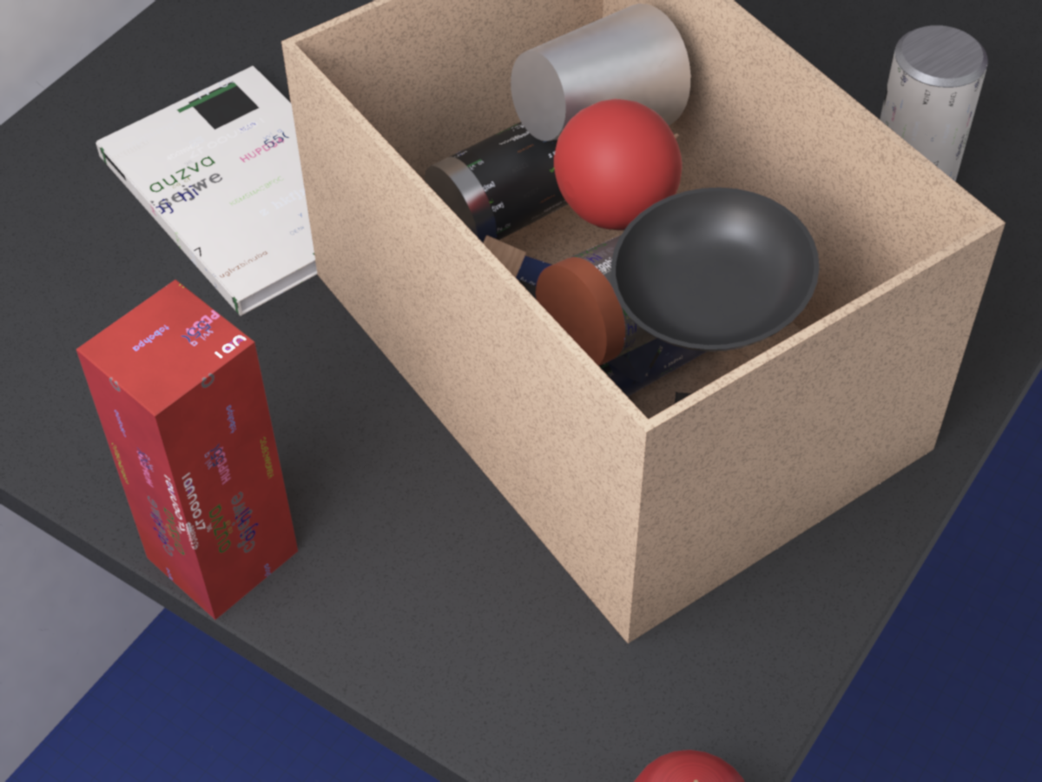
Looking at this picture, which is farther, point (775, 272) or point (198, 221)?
point (198, 221)

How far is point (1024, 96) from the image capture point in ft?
4.414

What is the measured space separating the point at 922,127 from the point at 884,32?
0.214 m

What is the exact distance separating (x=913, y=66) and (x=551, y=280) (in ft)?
1.143

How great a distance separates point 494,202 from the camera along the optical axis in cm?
112.0

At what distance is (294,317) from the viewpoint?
1.206 meters

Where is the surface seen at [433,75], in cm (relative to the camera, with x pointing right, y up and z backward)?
(-6.1, 21.9, -115.4)

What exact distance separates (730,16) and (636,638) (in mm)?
405

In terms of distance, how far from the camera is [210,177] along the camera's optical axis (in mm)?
1273

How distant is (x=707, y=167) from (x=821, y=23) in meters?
0.284

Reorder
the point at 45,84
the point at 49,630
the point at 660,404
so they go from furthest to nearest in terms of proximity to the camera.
1. the point at 49,630
2. the point at 45,84
3. the point at 660,404

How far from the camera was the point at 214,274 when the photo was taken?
1.213m

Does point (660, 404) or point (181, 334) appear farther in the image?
point (660, 404)

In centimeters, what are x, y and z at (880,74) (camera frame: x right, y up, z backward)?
(29.5, 26.0, -136.4)

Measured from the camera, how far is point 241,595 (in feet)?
3.469

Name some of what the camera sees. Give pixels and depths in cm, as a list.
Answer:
- book (224,185): 126.8 cm
- can (935,92): 118.4 cm

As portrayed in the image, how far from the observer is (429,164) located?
1215mm

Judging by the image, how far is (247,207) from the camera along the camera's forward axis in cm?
125.3
